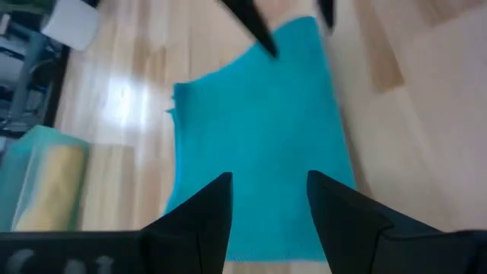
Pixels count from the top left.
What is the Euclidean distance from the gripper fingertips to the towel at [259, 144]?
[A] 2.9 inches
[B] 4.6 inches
A
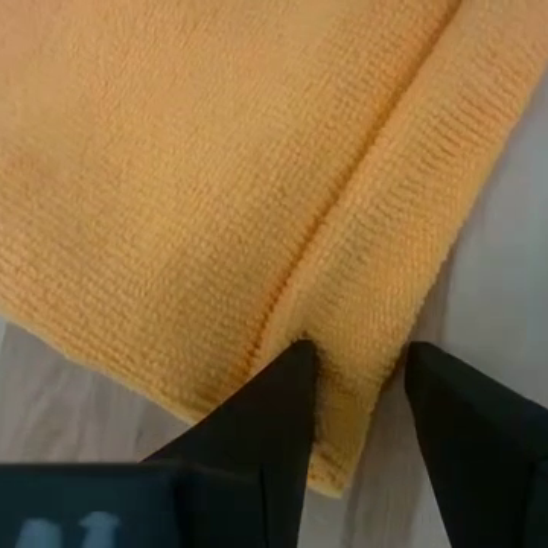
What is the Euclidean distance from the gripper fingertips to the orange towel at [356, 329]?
0.4 inches
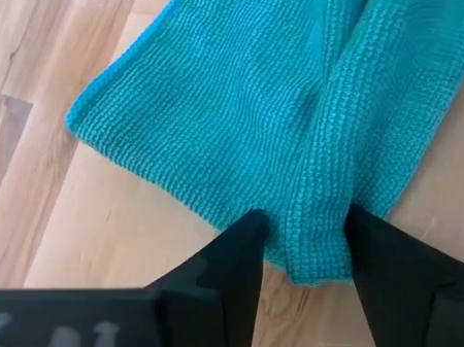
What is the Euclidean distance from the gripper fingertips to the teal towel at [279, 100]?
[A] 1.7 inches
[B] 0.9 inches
A
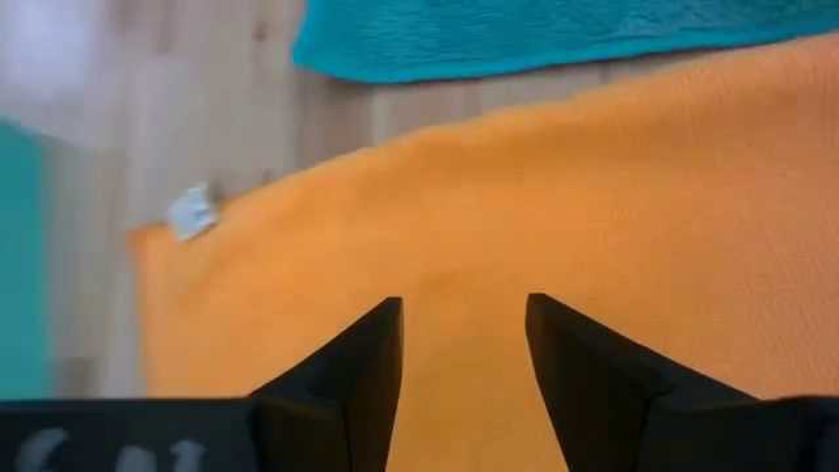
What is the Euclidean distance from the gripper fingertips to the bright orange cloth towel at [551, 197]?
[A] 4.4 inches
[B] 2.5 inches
B
